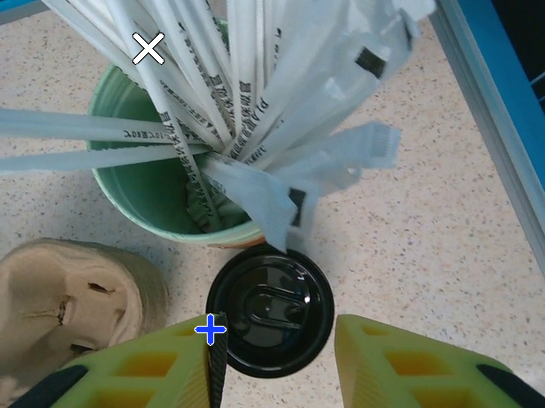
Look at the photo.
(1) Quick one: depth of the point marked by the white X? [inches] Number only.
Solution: 5.2
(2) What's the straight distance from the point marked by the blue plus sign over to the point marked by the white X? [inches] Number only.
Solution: 4.5
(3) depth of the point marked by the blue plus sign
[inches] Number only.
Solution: 3.1
